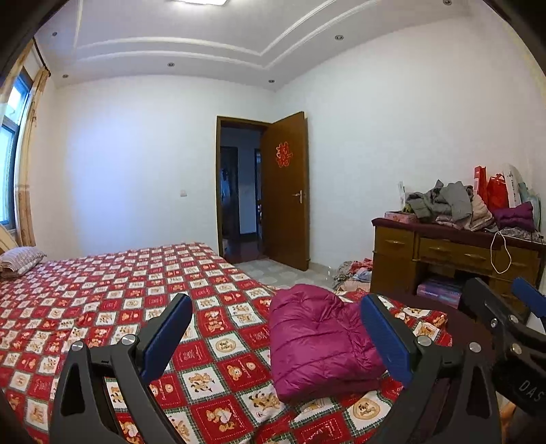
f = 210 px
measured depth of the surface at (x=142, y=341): 0.07 m
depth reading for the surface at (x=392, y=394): 0.24 m
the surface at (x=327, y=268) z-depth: 1.96 m
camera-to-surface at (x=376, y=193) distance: 1.44 m
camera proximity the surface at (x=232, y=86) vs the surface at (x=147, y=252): the surface at (x=147, y=252)
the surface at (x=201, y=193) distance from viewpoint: 2.25 m
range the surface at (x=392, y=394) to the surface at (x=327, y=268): 1.74 m
